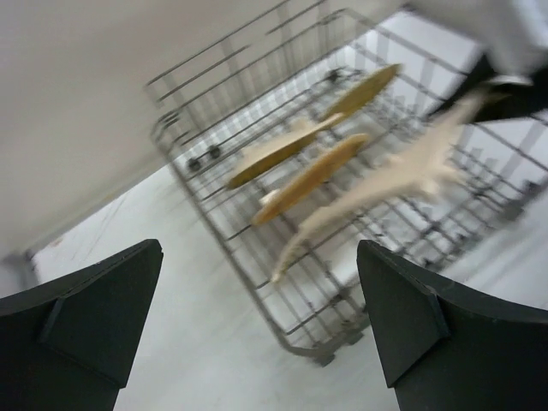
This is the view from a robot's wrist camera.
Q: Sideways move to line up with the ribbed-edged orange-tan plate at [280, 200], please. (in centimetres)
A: right 1.3 centimetres
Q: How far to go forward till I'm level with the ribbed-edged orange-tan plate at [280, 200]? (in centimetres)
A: roughly 22.2 centimetres
